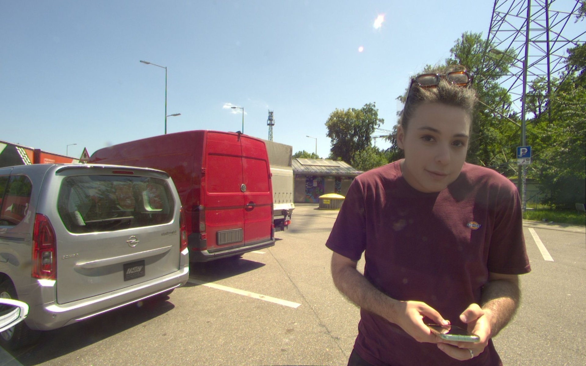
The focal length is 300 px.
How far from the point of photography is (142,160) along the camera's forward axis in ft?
19.8

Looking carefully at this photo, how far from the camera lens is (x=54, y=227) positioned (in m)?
2.76

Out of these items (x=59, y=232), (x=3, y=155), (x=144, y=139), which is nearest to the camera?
(x=59, y=232)

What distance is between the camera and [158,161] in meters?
5.64

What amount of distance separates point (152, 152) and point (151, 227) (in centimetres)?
279

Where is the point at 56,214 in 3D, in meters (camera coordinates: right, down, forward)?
(-2.18, 0.23, 2.76)

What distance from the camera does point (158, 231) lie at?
11.8ft

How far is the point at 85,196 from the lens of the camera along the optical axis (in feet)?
10.5

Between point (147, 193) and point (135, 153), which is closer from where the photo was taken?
point (147, 193)

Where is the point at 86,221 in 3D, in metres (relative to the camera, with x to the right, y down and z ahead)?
(-2.11, 0.32, 3.06)

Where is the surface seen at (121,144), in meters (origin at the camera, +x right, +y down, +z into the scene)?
(-3.84, -0.96, 6.69)

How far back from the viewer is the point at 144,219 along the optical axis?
11.4 ft

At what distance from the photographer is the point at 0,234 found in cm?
291

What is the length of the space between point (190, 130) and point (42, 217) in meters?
2.73

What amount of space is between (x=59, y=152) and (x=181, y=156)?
21702mm

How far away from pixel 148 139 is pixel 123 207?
3127 mm

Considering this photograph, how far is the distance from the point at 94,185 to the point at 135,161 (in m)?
3.23

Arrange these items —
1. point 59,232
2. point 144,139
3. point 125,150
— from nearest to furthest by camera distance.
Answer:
point 59,232 → point 144,139 → point 125,150

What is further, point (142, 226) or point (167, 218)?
point (167, 218)

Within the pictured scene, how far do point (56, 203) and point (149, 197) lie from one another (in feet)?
2.93

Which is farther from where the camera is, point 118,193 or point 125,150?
point 125,150

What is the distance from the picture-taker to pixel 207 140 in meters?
5.02

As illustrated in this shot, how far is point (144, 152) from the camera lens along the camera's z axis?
6.00 m
